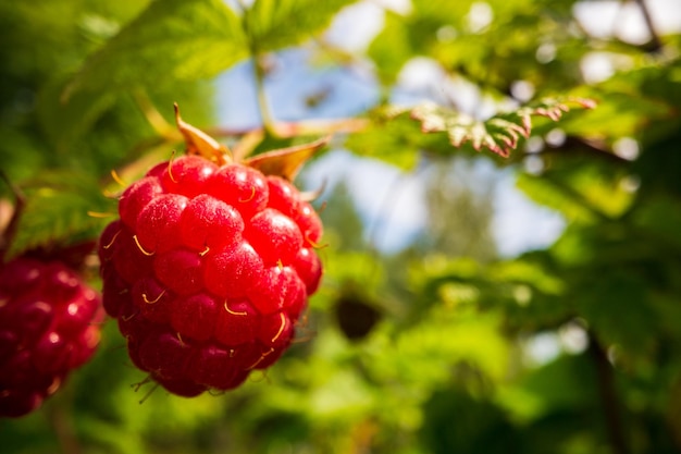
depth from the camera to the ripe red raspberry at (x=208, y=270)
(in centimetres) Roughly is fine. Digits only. 8
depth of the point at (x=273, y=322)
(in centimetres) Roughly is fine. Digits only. 8
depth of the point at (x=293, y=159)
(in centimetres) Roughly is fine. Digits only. 9
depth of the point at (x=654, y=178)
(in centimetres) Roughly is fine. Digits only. 11
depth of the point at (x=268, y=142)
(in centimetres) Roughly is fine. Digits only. 11
